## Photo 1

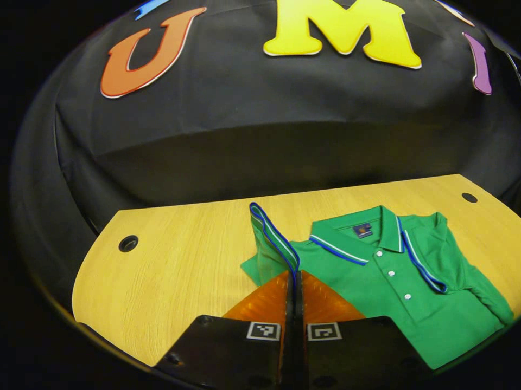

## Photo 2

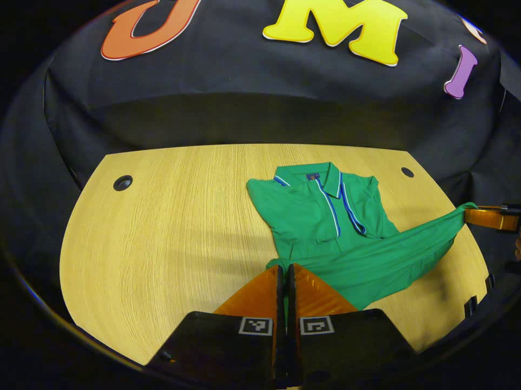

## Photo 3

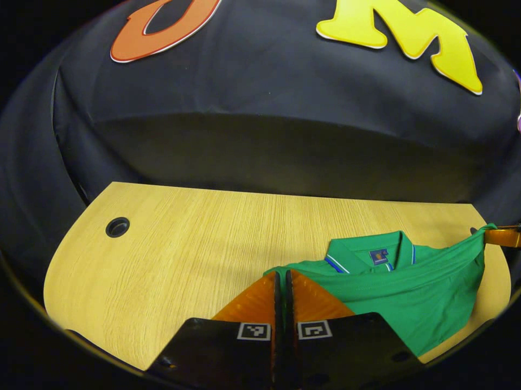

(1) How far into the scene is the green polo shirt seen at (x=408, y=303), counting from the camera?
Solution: 4.6 inches.
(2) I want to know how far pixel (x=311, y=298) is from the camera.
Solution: 3.4 inches.
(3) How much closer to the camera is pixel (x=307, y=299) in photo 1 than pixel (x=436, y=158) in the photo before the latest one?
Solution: 12.0 inches.
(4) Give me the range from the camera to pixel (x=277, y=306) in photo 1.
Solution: 3.3 inches.
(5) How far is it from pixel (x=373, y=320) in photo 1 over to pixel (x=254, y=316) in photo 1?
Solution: 2.5 inches.
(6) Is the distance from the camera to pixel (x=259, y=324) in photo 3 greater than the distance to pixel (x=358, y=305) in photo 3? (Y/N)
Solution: N.
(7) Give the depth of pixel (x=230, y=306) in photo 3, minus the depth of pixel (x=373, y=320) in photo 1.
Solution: 1.3 inches.
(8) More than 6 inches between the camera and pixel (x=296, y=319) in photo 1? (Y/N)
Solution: N.
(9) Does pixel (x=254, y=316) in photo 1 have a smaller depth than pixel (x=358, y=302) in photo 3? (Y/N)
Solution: Y.
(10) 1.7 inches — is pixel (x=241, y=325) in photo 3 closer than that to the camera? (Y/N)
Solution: N.
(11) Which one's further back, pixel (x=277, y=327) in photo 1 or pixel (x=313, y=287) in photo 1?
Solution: Pixel (x=313, y=287) in photo 1.
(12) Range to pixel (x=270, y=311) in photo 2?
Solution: 3.0 inches.
